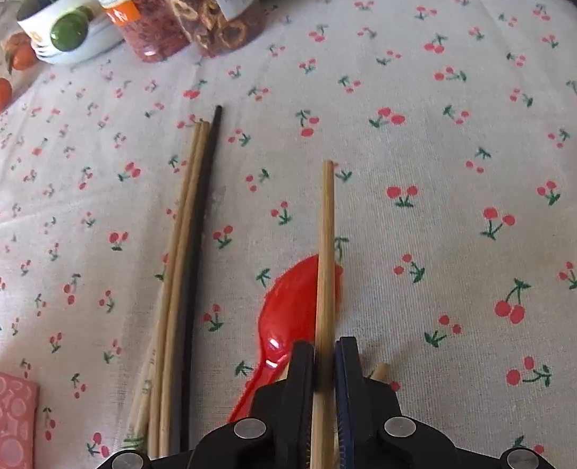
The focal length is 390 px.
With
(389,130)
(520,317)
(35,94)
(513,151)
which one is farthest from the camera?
(35,94)

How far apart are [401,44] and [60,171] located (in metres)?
0.246

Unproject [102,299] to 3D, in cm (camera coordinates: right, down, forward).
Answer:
(-10.1, 3.4, 19.5)

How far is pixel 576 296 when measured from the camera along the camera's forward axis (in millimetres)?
126

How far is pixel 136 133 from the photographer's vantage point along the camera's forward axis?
9.52 inches

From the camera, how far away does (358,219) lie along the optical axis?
0.171 metres

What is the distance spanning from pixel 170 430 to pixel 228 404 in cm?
2.7

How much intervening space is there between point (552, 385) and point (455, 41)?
0.192 metres

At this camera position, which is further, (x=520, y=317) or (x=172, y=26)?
(x=172, y=26)

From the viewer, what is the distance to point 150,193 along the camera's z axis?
8.48 inches

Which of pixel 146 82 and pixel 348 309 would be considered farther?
pixel 146 82

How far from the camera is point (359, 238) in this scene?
167 mm

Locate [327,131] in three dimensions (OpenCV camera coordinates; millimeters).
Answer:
(19, -53, 197)

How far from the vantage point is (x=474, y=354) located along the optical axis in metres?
0.131

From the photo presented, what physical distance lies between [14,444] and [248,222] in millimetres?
179

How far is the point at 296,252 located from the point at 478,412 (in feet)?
0.327

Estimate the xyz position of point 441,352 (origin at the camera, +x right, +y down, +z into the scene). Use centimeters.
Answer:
(5.7, 4.4, 13.6)

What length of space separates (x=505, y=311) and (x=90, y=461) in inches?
7.93

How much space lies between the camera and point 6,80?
339 millimetres

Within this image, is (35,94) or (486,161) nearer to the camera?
(486,161)

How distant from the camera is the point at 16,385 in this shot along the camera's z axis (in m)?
0.168

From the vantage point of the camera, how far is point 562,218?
141mm

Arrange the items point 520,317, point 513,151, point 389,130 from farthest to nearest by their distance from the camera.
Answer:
point 389,130 > point 513,151 > point 520,317
